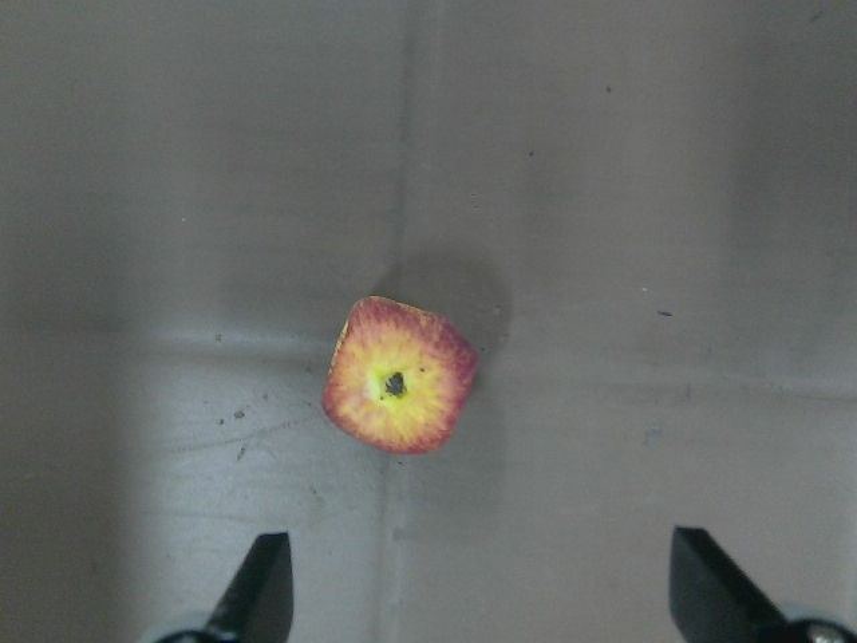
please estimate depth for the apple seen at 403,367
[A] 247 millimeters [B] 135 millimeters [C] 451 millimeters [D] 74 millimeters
A
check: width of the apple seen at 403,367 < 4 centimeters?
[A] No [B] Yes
A
